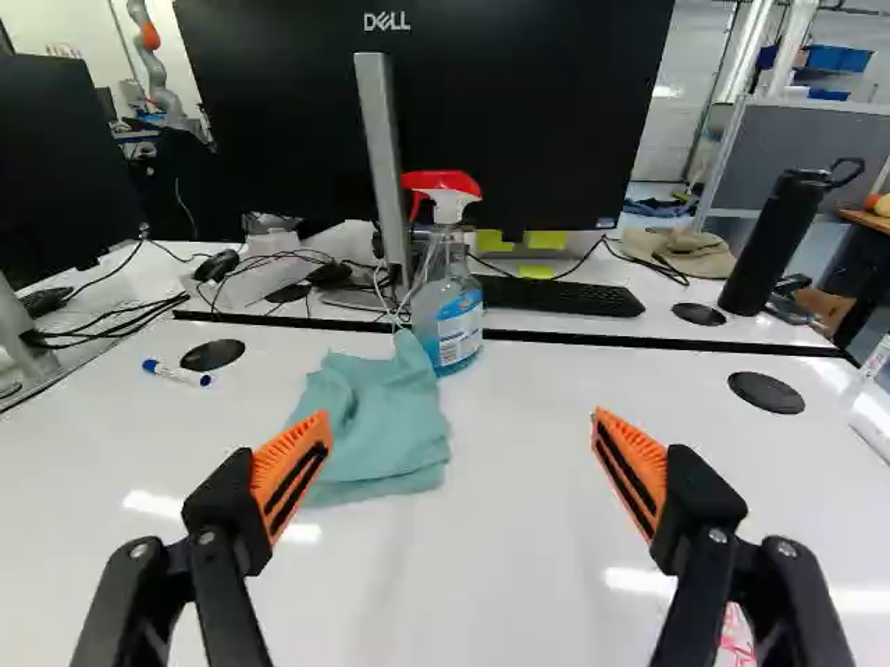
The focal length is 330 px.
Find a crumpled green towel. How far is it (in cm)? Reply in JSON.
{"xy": [377, 425], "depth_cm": 36.9}
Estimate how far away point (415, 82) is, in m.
0.484
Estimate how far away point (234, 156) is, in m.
0.548
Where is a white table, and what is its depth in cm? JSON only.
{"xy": [472, 570], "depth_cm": 27.7}
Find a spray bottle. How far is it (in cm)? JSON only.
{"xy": [458, 310], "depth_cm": 44.0}
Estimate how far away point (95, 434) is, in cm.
39.0
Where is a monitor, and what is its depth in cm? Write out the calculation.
Position in the image: (460, 111)
Edge pixels: (209, 120), (644, 120)
Size in the image = 644 - 209 = 435 px
Actual size: about 69.3 cm
Distance = focal length * actual size / size in the image = 330 * 69.3 / 435 = 52.6 cm
